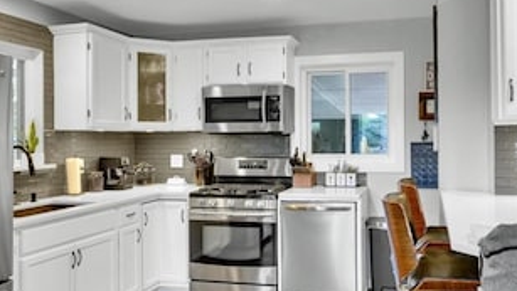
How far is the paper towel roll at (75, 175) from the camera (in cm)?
389.8
